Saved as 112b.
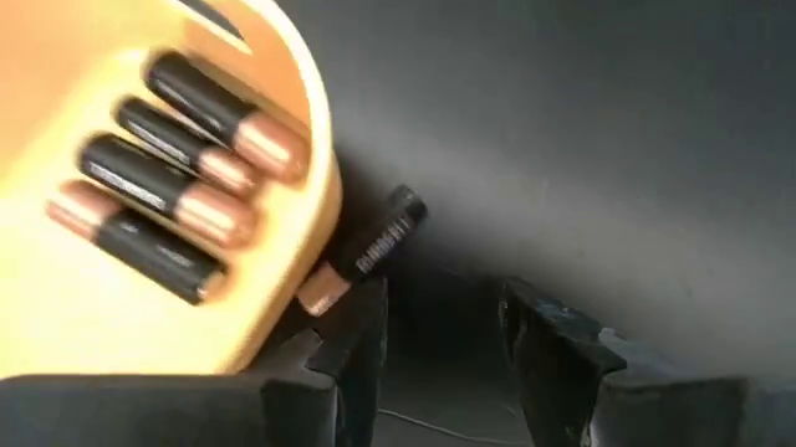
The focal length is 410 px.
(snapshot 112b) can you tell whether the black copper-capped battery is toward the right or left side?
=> left
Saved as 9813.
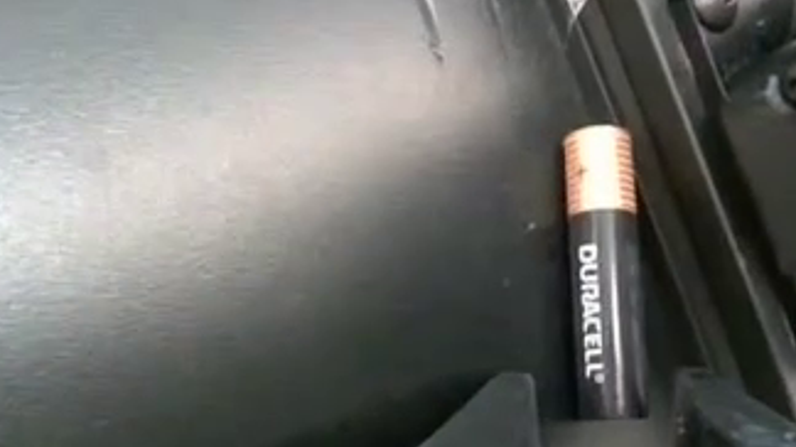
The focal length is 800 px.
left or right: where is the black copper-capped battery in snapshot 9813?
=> right
